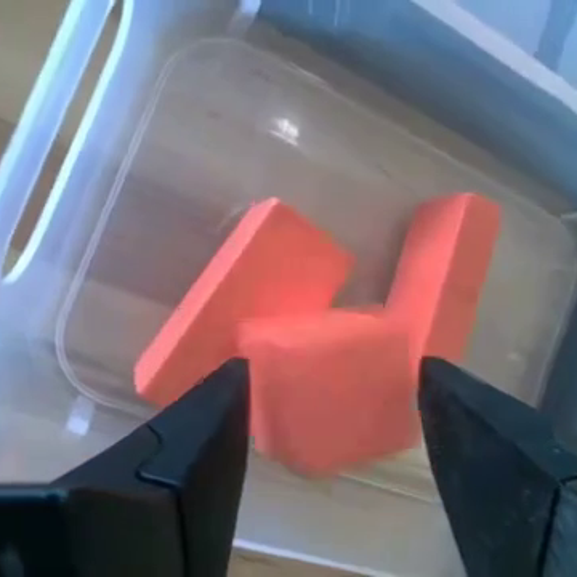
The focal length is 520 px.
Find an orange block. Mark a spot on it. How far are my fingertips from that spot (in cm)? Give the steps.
Where the fingertips would meet: at (341, 378), depth ~ 10.9 cm
Orange block: at (457, 221), depth ~ 15.8 cm
Forward = object depth - fingertip depth = 15.8 - 10.9 = 4.9 cm
Right of the fingertips ~ 4.0 cm
Down from the fingertips ~ -3.9 cm
Straight-line distance = sqrt(forward**2 + right**2 + down**2) = sqrt(4.9**2 + 4.0**2 + (-3.9)**2) = 7.4 cm
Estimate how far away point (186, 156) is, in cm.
16.2
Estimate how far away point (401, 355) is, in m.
0.127
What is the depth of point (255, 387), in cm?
11.8
